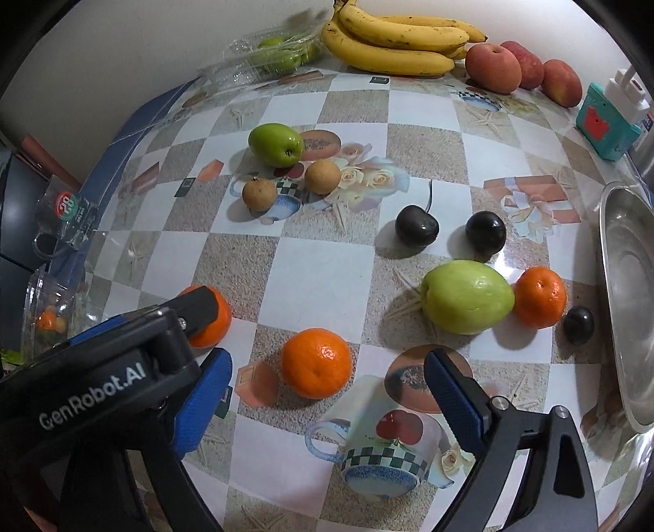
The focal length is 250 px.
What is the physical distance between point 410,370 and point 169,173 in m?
0.308

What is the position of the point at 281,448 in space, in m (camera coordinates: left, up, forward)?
(0.027, -0.101, 0.126)

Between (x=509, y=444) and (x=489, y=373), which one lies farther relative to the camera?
(x=489, y=373)

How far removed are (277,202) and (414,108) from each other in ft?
0.524

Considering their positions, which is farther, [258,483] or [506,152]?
[506,152]

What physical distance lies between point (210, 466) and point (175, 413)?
123 mm

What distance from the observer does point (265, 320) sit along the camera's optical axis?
0.156m

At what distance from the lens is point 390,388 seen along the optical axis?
0.128 metres

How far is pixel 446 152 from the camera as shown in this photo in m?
0.166

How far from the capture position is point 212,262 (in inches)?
7.01

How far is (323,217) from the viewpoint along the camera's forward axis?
17.1 centimetres

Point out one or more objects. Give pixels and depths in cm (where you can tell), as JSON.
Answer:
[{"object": "green apple", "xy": [276, 144], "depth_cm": 16.6}, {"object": "pale green fruit", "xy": [468, 297], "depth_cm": 10.4}, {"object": "steel plate", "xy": [626, 307]}, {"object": "teal box", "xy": [609, 119]}]

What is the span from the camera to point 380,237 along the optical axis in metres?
0.158

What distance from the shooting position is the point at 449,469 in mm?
103

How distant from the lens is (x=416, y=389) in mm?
126

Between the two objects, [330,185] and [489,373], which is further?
[330,185]

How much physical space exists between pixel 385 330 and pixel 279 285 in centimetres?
7.2

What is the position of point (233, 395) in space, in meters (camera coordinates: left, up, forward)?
(0.060, -0.073, 0.143)
